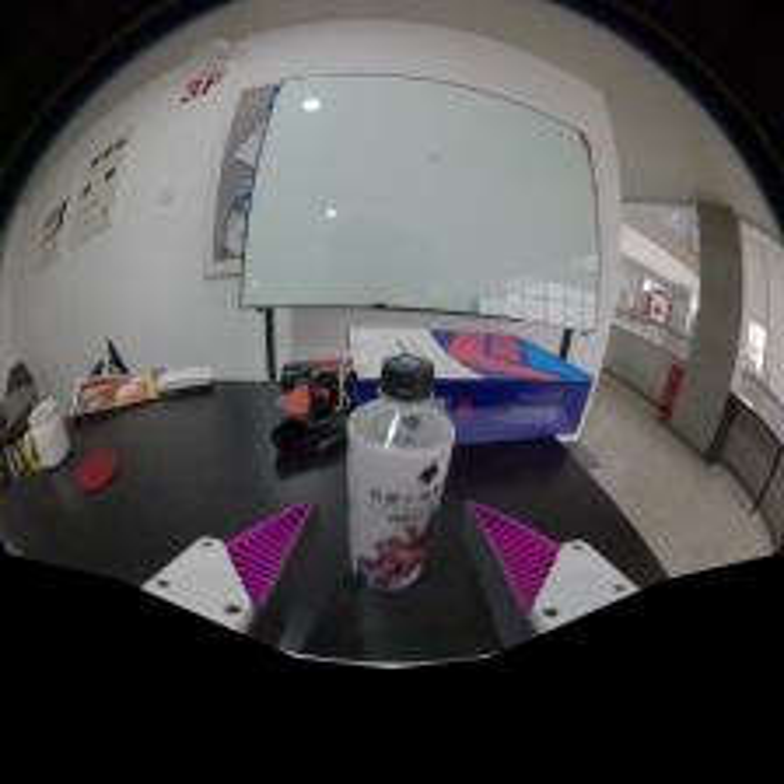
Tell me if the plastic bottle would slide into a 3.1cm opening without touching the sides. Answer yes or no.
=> No.
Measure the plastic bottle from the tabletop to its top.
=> It's 18.9cm tall.
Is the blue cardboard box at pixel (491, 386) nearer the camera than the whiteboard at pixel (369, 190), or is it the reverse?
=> The blue cardboard box is closer to the camera.
